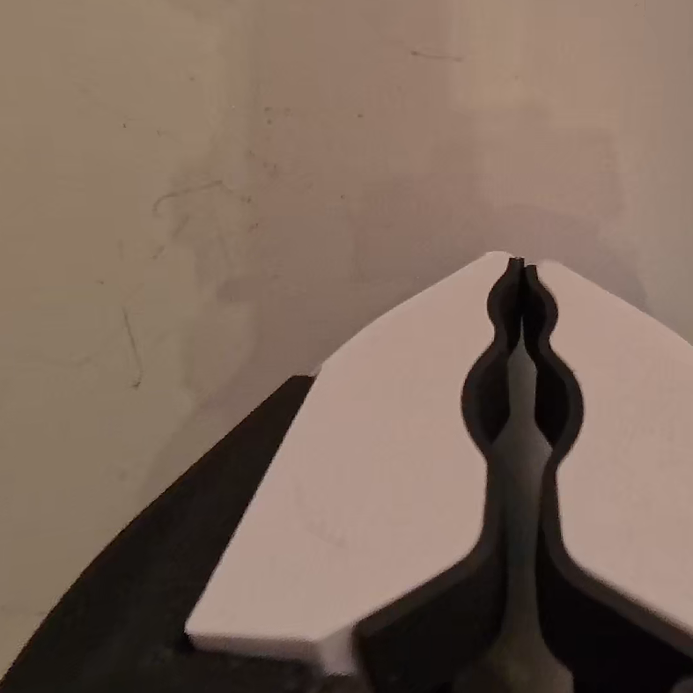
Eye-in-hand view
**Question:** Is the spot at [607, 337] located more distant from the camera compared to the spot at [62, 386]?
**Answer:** No.

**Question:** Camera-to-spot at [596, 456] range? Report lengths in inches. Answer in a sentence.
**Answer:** In this image, the depth of the spot at [596, 456] is roughly 3.2 inches.

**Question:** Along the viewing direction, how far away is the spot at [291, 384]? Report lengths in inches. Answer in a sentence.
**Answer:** Seen from the camera, the spot at [291, 384] lies at a depth of 3.9 inches.

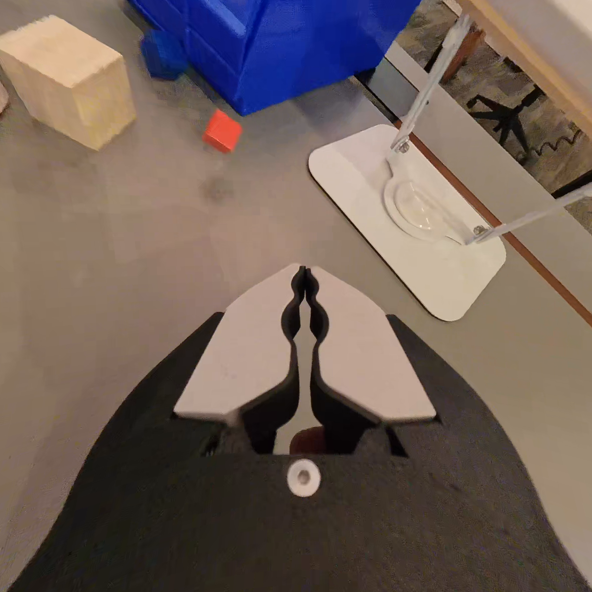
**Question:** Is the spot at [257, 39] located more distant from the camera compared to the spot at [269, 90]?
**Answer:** No.

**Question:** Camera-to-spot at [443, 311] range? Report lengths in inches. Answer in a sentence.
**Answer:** In this image, the depth of the spot at [443, 311] is roughly 10.3 inches.

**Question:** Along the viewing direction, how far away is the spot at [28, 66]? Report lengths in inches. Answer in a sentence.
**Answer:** Seen from the camera, the spot at [28, 66] lies at a depth of 6.7 inches.

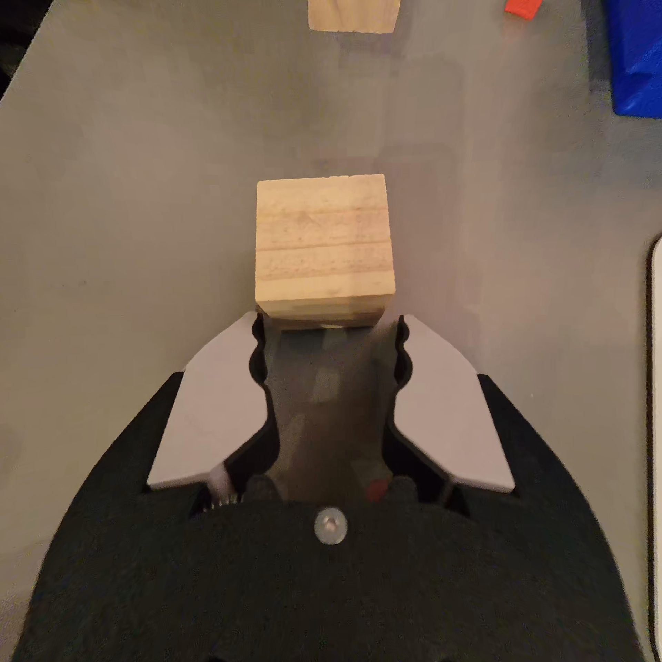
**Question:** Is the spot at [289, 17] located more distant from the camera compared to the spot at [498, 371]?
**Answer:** Yes.

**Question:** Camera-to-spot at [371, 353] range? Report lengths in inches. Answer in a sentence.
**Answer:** In this image, the depth of the spot at [371, 353] is roughly 5.7 inches.

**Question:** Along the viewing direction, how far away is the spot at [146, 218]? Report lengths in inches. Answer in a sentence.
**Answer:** Seen from the camera, the spot at [146, 218] lies at a depth of 6.5 inches.

